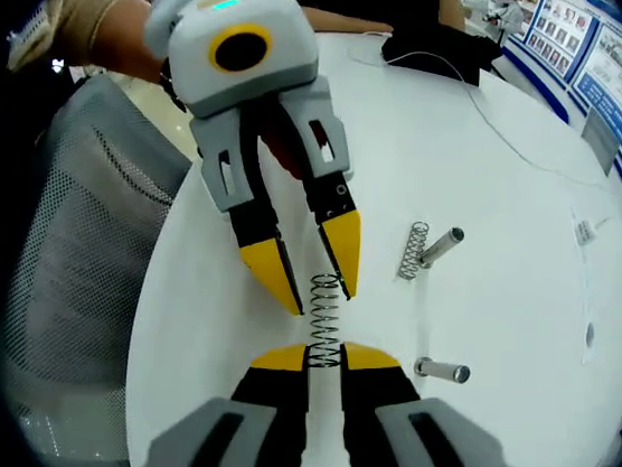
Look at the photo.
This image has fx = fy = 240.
Of the surface at (488,364) and the surface at (311,150), the one with the larger depth is the surface at (488,364).
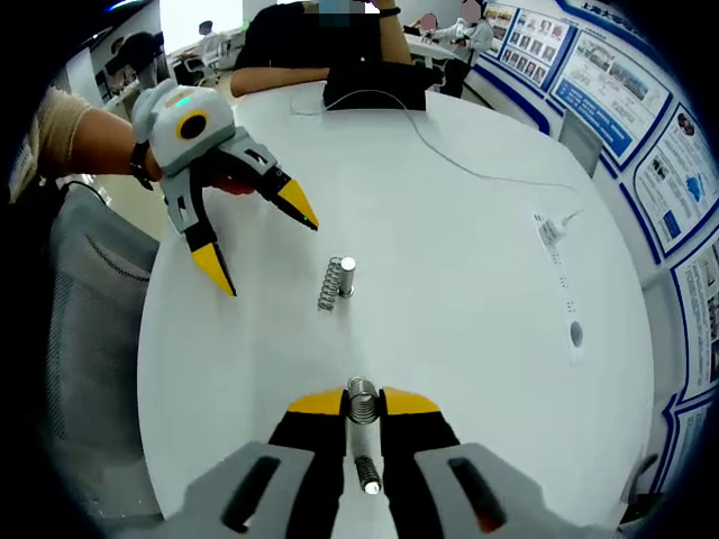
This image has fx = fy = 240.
Of the surface at (340,328) and the surface at (407,243), the one with the larger depth is the surface at (407,243).
